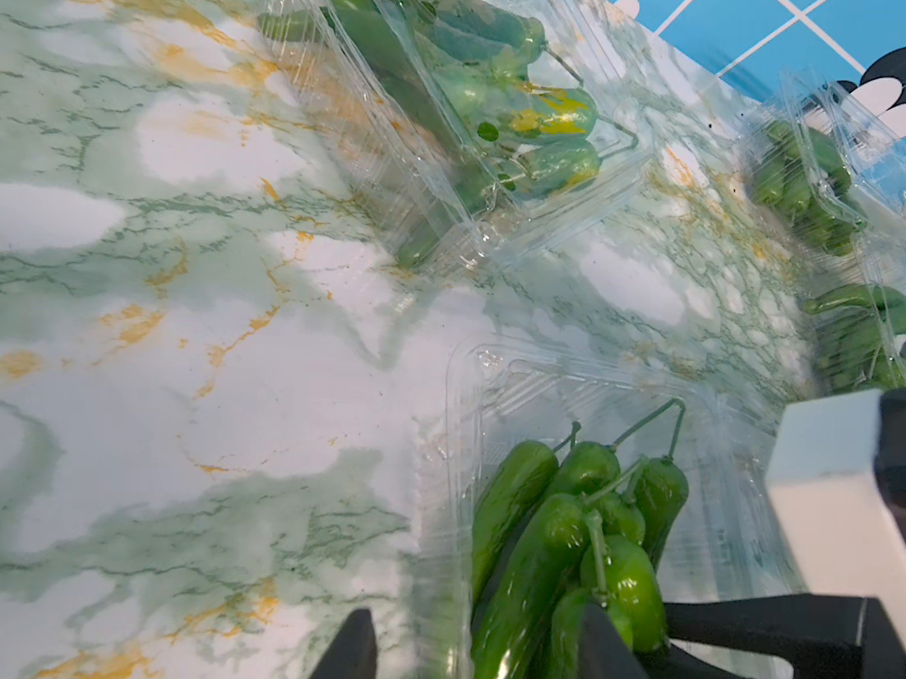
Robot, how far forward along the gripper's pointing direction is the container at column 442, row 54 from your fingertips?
0.189 metres

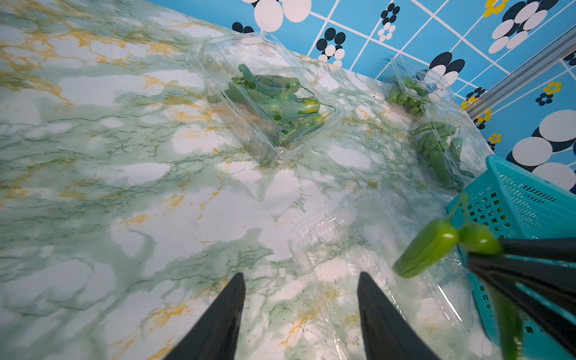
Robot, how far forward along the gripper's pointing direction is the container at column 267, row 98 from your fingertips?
0.200 metres

